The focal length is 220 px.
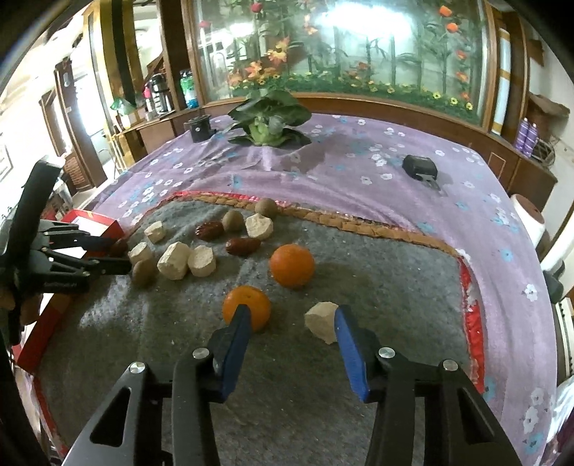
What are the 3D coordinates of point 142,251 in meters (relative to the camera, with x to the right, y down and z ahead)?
(-0.153, -0.004, 0.194)

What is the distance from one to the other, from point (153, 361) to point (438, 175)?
17.58 inches

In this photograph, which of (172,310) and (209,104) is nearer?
(172,310)

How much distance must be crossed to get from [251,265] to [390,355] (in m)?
0.15

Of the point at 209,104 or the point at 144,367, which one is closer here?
the point at 144,367

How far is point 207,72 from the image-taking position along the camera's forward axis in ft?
3.39

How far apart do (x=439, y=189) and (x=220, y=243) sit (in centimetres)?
31.0

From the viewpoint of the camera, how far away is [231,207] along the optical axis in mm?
249

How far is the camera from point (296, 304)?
16.6cm

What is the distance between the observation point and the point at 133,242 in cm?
23.1

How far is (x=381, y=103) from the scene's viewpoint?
88.7 cm

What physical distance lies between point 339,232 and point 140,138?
7.710 ft

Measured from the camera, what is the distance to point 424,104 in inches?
32.65

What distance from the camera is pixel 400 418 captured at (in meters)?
0.04

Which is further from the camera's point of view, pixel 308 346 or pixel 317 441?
pixel 308 346

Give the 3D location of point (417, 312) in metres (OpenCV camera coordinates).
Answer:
(0.100, 0.045, 0.149)

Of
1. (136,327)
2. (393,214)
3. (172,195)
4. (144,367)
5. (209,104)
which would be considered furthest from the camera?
(209,104)

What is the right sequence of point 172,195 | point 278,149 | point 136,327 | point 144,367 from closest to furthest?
point 144,367, point 136,327, point 172,195, point 278,149

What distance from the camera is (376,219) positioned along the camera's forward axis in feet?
0.71

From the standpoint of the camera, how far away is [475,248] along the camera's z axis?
0.19 metres

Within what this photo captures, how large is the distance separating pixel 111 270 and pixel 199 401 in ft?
0.65

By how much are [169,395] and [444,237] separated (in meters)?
0.27

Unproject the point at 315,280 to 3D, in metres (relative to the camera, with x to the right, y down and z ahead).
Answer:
(0.021, 0.021, 0.180)
